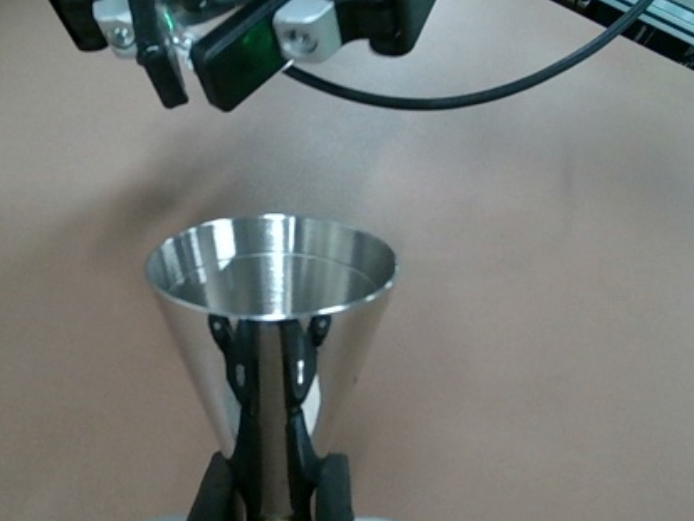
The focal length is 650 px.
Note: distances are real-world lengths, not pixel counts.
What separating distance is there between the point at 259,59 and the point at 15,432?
15.3 cm

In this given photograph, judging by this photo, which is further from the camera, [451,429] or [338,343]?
[451,429]

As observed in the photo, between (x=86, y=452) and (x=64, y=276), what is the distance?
8.7 centimetres

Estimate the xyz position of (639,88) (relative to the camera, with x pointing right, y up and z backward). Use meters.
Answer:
(0.381, 0.225, -0.857)

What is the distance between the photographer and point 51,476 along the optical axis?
8.46 inches

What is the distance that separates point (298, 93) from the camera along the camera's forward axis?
489 millimetres

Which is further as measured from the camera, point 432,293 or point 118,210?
point 432,293

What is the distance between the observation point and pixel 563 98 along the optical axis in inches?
27.95

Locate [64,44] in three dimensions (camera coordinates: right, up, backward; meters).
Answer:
(-0.189, 0.144, -0.422)

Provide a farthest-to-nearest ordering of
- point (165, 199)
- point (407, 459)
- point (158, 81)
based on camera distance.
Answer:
point (165, 199) > point (407, 459) > point (158, 81)

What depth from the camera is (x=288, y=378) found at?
11.8 centimetres

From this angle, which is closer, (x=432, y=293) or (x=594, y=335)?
(x=432, y=293)

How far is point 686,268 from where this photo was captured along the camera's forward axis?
506 mm

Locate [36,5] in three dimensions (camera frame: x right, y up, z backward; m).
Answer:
(-0.221, 0.181, -0.447)

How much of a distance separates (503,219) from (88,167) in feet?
0.900

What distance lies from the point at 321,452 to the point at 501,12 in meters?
0.877

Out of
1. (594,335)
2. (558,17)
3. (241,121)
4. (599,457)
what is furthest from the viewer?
(558,17)

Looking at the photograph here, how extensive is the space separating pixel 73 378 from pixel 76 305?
0.125 ft

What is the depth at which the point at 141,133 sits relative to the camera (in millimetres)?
379

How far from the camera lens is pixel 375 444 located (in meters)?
0.275

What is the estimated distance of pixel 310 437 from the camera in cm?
12.9

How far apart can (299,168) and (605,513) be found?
0.253 meters

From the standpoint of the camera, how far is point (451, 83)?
0.624 meters
